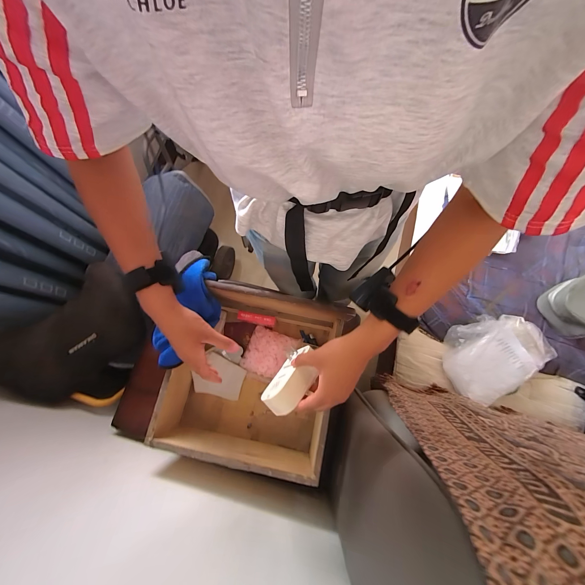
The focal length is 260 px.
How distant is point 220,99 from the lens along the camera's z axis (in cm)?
17.5

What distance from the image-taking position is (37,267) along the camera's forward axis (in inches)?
33.15

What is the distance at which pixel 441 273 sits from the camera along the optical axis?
0.301m

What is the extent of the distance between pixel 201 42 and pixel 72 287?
43.29 inches

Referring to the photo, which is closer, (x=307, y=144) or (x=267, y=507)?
(x=307, y=144)

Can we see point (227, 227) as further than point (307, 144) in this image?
Yes

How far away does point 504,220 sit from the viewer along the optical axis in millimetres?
235

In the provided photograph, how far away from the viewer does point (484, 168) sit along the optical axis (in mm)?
235

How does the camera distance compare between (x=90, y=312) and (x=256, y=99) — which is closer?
(x=256, y=99)

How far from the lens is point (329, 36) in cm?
13.4

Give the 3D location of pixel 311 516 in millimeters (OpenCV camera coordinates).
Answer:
(38, 453, 532)

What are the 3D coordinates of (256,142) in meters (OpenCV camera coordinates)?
(-0.028, -0.116, 0.205)

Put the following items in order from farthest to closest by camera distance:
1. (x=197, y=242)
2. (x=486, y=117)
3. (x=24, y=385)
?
(x=197, y=242), (x=24, y=385), (x=486, y=117)

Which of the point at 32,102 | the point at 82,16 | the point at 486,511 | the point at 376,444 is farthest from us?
the point at 376,444

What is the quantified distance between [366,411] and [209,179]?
1348 millimetres

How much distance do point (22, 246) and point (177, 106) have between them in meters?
0.959

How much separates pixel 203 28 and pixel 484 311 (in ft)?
2.827

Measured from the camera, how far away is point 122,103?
0.742ft

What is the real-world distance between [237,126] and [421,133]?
12.9 cm

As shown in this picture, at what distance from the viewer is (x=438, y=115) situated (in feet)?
0.550

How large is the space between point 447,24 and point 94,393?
981 millimetres

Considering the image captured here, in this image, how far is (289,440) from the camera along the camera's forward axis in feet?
1.997

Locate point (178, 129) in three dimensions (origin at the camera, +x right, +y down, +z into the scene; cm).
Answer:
(-10.5, -14.9, 24.1)
